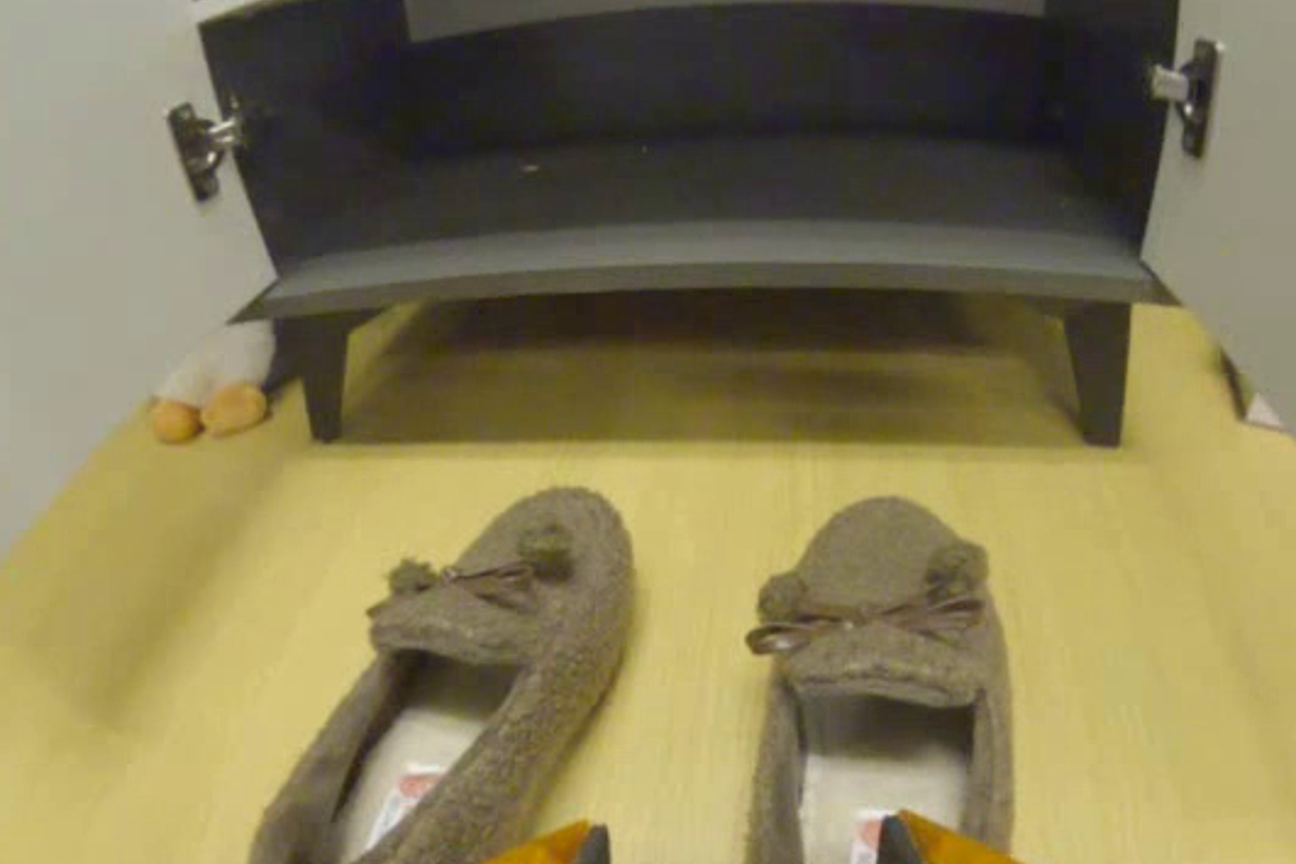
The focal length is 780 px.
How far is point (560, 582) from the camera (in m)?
0.275
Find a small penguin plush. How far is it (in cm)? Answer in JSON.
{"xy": [208, 396], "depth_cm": 44.2}
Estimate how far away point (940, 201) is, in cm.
37.4
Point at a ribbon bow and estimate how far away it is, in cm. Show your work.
Pixel: (936, 616)
Edge pixels: (749, 632), (982, 611)
Span in pixels = sqrt((982 - 749)**2 + (632 - 611)**2) = 234 px
Physical span ~ 7.6 cm
Distance = focal length * physical span / span in pixels = 780 * 7.6 / 234 = 25.3 cm
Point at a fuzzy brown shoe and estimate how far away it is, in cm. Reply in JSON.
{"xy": [435, 745], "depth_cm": 25.1}
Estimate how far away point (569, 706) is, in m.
0.255
